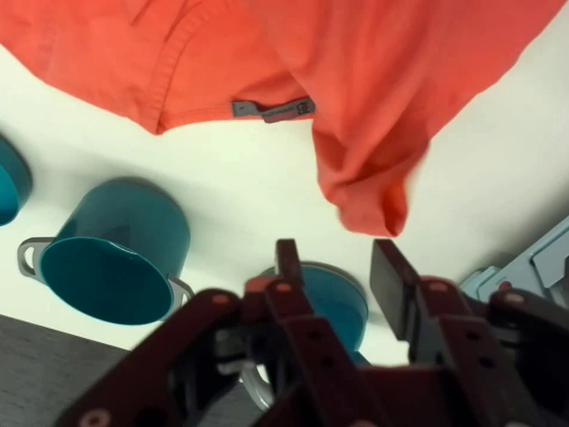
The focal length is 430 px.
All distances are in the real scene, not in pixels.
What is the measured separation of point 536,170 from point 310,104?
175 mm

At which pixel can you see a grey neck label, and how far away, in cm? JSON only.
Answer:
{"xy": [278, 110], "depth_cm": 31.3}

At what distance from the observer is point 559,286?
0.316 m

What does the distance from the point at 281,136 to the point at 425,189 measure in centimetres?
12.3

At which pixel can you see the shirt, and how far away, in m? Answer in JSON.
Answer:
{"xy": [373, 76], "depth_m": 0.252}

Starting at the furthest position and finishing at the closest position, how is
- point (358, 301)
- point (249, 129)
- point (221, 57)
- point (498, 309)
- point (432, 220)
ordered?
point (358, 301), point (432, 220), point (249, 129), point (221, 57), point (498, 309)

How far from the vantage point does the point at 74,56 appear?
296mm

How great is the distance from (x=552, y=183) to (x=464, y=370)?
307mm

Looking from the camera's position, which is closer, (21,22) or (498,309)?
(498,309)

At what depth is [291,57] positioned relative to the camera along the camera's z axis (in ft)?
0.820

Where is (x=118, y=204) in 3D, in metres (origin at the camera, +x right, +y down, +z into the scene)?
(-0.138, -0.007, 0.352)

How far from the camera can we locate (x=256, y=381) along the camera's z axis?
0.367 m

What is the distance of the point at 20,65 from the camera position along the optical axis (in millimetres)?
313

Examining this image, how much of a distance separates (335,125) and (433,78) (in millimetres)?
60

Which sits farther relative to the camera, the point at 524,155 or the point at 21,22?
the point at 524,155

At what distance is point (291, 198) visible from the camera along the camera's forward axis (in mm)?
377

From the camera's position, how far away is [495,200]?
359 millimetres

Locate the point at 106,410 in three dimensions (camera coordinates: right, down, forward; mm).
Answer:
(-34, 37, 80)

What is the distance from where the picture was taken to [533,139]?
12.56 inches
